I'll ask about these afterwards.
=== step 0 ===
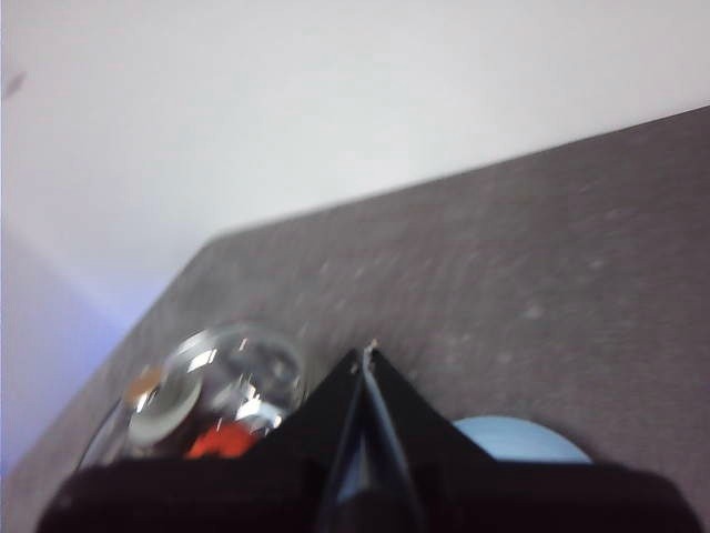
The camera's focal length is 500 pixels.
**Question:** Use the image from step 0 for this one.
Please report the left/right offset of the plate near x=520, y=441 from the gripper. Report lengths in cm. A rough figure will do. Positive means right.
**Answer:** +13

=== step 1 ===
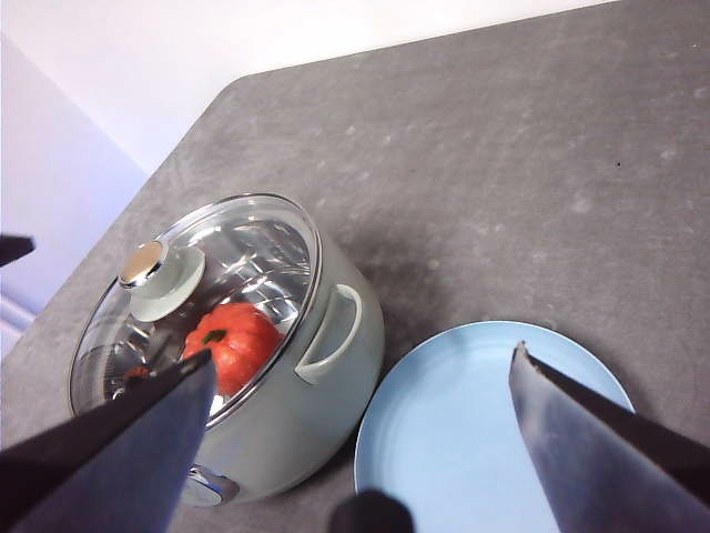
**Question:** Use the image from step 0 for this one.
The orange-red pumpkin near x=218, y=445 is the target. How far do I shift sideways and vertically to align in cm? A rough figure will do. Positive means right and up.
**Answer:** -13, -23

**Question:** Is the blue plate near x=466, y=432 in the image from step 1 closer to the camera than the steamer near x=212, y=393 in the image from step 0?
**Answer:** yes

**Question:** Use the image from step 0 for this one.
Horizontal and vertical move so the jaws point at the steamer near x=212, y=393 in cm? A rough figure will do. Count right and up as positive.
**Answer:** -16, -24

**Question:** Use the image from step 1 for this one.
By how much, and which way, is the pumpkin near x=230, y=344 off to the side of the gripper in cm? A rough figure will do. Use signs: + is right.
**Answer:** -11

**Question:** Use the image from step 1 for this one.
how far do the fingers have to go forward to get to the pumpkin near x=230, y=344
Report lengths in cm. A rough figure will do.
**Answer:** 24

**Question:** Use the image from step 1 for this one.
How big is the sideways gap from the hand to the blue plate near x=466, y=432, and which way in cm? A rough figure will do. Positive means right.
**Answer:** +8

